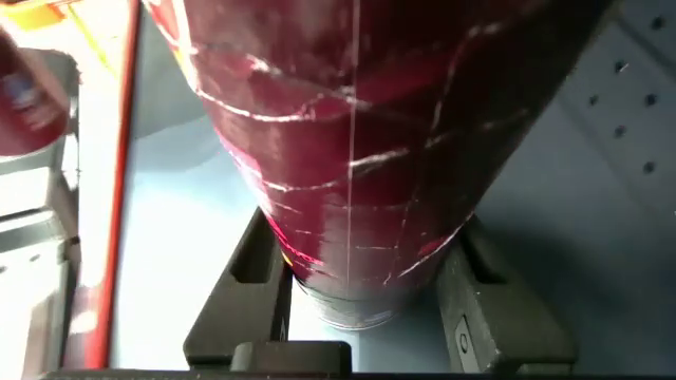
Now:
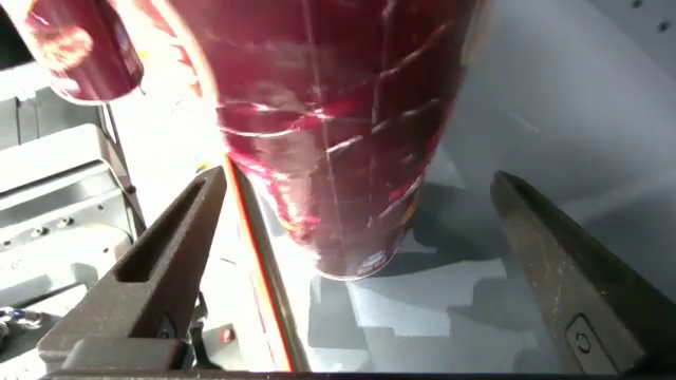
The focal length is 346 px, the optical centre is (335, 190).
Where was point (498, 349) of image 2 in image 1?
out of view
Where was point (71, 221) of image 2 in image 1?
[3, 268]
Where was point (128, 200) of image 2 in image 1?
[67, 252]
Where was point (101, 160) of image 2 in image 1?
[47, 207]
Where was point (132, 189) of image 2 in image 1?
[76, 240]
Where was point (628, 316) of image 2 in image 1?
on the gripper
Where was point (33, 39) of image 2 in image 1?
out of view
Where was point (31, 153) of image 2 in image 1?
out of view
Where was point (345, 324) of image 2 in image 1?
out of view
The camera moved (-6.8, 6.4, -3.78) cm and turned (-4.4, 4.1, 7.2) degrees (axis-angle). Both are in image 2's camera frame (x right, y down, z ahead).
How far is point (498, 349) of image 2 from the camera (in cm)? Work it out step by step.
In image 1: out of view, so can't triangulate
Estimated depth ≈ 17.6 cm
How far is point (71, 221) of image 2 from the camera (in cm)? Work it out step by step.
In image 1: (3, 268)
Lens distortion: small
Corrected for the turn = (3, 268) rotated by (4.4, -4.1, -7.2) degrees = (-29, 290)
Disparity in x = -29 − 71 = -100 px
Pixels from centre = -29 − 335 = -364 px
Depth = (focal length × move right − pixels from centre × move ahead) / disparity = (346 × (-6.8) − (-364) × (-3.78)) / (-100) = (-2352.8 − 1375.92) / (-100) = -3728.72 / (-100) = 37.3 cm
